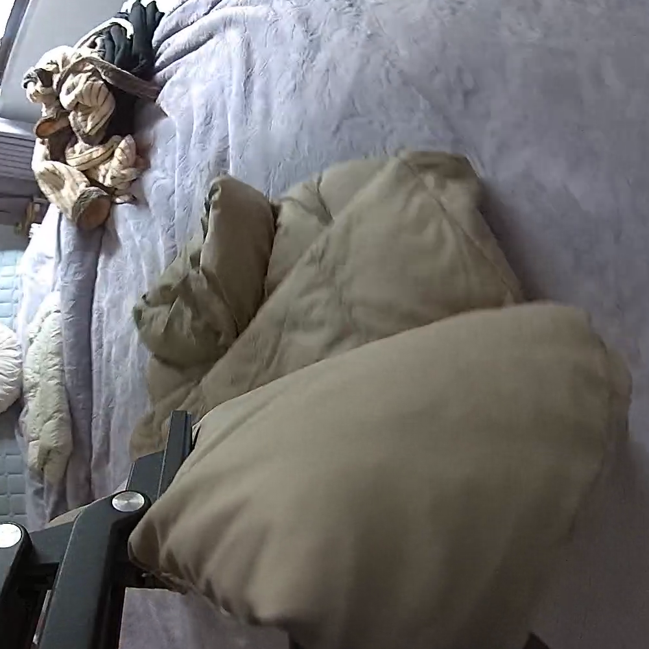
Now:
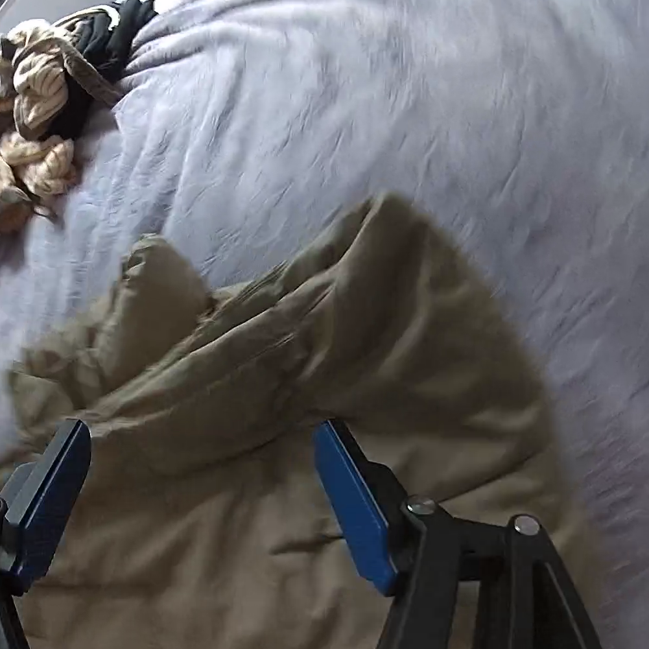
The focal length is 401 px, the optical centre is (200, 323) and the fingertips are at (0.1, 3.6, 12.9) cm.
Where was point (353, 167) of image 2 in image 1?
[341, 90]
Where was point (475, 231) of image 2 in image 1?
[426, 109]
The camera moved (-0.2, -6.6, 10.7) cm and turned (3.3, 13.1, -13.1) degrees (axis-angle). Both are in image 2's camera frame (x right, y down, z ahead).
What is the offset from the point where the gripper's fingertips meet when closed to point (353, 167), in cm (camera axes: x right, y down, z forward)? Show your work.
Same point in image 1: (341, 90)
Lens distortion: too large to triangulate
Depth by eye ≈ 24.1 cm
Right of the camera ≈ 10.4 cm
Down from the camera ≈ -10.5 cm
From the fingertips = (right, down, depth) - fingertips = (10.4, -10.5, 24.1) - (0.1, 3.6, 12.9) = (10.3, -14.1, 11.2) cm
Would closing now pinch that exact spot? no
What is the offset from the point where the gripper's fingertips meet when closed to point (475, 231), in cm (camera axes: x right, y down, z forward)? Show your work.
Same point in image 1: (426, 109)
Lens distortion: too large to triangulate
Depth by eye ≈ 17.4 cm
Right of the camera ≈ 14.9 cm
Down from the camera ≈ -5.0 cm
From the fingertips = (right, down, depth) - fingertips = (14.9, -5.0, 17.4) - (0.1, 3.6, 12.9) = (14.8, -8.6, 4.5) cm
Would closing now pinch that exact spot? no
